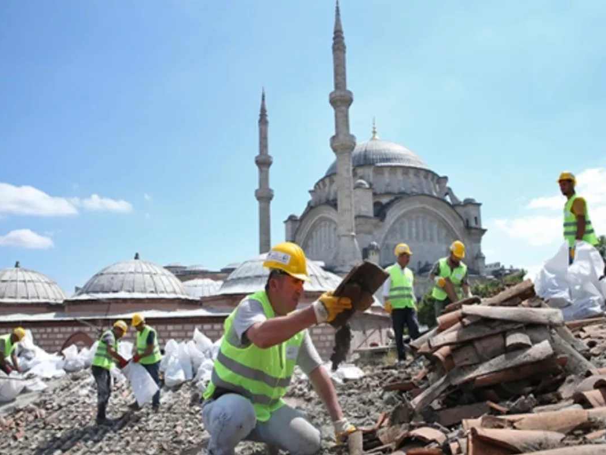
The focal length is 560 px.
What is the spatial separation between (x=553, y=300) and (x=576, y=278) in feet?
1.11

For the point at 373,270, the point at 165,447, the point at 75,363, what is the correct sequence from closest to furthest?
the point at 373,270 < the point at 165,447 < the point at 75,363

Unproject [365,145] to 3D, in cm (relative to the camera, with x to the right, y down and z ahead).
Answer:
(393, -513, 3512)

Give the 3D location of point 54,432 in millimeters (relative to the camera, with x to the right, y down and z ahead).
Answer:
(-3156, 2595, 7107)

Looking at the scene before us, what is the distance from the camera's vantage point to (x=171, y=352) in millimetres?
8628

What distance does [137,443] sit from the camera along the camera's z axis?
234 inches

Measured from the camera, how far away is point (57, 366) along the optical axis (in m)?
10.2

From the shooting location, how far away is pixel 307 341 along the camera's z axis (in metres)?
3.15

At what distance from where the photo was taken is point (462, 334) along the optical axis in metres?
3.39

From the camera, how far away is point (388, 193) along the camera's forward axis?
31631 millimetres

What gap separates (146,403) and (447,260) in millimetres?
4350

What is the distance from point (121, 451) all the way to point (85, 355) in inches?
201

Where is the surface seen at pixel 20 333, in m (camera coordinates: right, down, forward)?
(-4.56, 1.71, 9.06)

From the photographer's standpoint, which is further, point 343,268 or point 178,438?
point 343,268

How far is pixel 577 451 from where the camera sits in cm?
199

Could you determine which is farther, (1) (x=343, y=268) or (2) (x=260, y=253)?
(2) (x=260, y=253)

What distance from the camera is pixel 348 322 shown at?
119 inches

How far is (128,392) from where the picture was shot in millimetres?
8168

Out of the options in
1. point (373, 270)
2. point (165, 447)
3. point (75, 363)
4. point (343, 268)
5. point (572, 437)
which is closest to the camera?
point (572, 437)

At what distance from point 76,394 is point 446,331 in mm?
6804

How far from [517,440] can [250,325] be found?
4.08 feet

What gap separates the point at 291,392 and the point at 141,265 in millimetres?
11269

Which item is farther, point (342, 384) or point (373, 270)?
point (342, 384)
